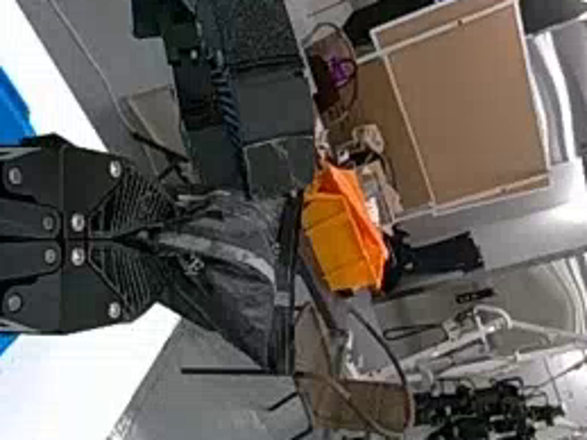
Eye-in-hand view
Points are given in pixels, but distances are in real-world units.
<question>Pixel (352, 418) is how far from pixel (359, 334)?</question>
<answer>roughly 1.94 m</answer>
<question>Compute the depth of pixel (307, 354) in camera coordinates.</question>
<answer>roughly 1.99 m</answer>
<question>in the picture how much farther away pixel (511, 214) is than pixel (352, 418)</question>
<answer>roughly 2.92 m</answer>
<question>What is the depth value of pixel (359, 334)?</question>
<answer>roughly 3.81 m</answer>
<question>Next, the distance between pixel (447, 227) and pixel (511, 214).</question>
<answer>roughly 0.65 m</answer>
